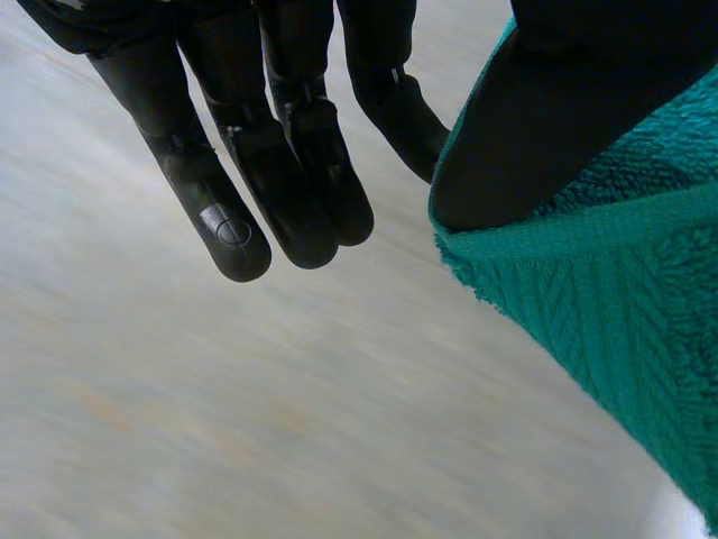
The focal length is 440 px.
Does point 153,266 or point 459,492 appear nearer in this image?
point 459,492

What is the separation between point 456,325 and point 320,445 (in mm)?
204

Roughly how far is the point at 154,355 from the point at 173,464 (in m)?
0.123

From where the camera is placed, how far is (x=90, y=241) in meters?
0.550

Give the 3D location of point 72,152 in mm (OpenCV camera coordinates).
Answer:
(-385, -162, 584)

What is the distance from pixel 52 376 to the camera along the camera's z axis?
1.668ft

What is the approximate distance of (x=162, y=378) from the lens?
1.656 feet

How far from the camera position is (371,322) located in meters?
0.516

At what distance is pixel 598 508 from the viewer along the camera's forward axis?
0.460 m

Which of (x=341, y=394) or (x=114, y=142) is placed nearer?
(x=341, y=394)

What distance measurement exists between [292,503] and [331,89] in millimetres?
515

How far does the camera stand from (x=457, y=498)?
1.528ft

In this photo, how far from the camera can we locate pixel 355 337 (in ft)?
1.679

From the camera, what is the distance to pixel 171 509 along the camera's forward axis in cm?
47.0

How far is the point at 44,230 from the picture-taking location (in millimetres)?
556

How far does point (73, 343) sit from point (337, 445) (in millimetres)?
334

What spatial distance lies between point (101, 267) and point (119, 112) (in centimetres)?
22.1

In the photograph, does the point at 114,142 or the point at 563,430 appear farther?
the point at 114,142

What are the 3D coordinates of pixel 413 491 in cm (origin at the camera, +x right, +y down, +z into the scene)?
(5.7, 23.3, 46.8)

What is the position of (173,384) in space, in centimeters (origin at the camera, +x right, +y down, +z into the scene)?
(-21.4, 12.8, 50.3)

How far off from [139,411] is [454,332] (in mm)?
371
